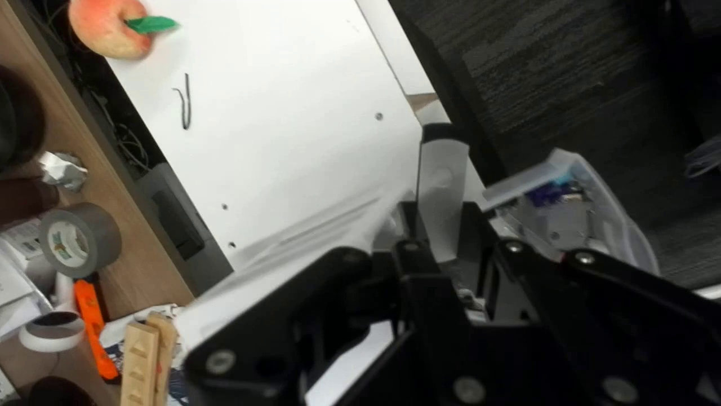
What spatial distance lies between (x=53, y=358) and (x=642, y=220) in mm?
1362

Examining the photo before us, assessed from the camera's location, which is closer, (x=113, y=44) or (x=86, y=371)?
(x=113, y=44)

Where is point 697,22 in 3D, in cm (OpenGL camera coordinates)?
(74.6, 40.7, -92.0)

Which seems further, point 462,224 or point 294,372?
point 462,224

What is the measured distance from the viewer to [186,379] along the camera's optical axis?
7.7 centimetres

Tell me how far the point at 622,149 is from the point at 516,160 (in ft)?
0.857

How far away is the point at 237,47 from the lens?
477mm

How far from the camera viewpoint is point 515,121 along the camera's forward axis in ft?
3.776

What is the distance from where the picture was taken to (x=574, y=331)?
0.083 metres

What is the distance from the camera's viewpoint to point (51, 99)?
0.606 metres

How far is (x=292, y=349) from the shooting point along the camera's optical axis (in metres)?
0.087

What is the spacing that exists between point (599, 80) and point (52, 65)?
1.168m

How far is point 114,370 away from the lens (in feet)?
2.197

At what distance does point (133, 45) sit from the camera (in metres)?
0.467

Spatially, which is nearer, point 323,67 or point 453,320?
point 453,320

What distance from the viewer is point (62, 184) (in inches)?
24.40

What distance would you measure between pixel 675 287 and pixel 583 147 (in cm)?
114.3

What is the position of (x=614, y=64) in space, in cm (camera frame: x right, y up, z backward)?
(64.4, 35.9, -105.3)

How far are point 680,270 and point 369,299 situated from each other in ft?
4.283

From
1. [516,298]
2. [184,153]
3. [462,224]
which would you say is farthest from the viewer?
[184,153]

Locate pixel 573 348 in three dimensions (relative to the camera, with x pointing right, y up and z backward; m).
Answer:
(0.039, -0.027, -0.077)

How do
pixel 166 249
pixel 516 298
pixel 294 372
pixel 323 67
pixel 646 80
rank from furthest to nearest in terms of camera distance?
pixel 646 80, pixel 166 249, pixel 323 67, pixel 516 298, pixel 294 372

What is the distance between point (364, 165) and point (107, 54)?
1.032 feet
